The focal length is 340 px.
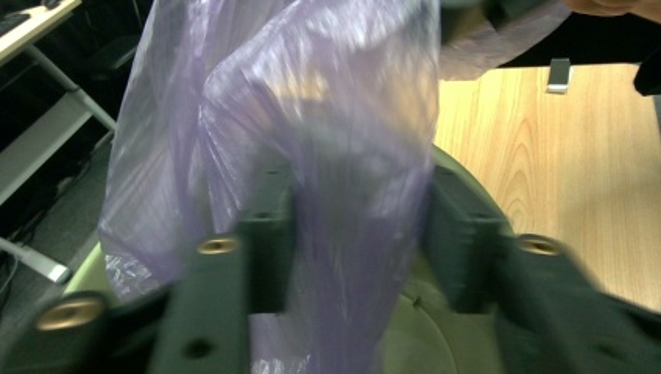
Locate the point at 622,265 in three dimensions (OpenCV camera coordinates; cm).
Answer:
(24.2, 6.5, 27.8)

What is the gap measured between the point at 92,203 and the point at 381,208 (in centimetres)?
201.7

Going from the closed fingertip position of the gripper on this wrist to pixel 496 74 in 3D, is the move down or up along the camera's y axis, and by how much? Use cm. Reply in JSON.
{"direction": "up", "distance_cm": 16.1}

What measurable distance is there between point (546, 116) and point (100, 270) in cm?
44.7

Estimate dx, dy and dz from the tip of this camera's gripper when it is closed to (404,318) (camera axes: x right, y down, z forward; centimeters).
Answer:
(5.5, 10.8, 18.4)

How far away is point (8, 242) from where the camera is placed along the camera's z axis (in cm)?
149.6

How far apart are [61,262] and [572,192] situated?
6.153 ft

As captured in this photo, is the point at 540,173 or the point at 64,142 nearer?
the point at 540,173

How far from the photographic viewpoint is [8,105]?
1598 millimetres

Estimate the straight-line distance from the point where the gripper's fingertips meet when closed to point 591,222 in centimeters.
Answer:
30.0

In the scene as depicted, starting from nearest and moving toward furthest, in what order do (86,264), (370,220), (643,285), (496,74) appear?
1. (370,220)
2. (86,264)
3. (643,285)
4. (496,74)

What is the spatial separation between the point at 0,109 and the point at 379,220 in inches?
85.68

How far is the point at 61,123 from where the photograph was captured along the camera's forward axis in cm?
170.0

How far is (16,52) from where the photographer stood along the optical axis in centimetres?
116.6

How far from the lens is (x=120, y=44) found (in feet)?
5.735

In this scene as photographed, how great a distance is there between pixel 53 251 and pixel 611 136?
79.64 inches

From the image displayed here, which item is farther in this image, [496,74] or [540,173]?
[496,74]

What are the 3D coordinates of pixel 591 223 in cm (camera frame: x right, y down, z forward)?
(23.8, 3.3, 30.6)

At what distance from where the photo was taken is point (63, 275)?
1411mm

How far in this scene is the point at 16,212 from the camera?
166.6 cm

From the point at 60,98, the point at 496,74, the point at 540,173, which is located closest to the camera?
the point at 540,173

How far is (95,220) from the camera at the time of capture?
160.6cm

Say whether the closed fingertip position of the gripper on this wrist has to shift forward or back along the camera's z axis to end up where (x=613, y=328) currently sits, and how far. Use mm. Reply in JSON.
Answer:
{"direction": "back", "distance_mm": 63}

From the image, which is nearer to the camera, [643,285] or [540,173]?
[643,285]

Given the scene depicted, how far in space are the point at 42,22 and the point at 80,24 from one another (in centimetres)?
74.0

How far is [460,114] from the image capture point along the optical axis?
1.420 feet

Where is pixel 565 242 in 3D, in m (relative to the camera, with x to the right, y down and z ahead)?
(0.212, 0.050, 0.303)
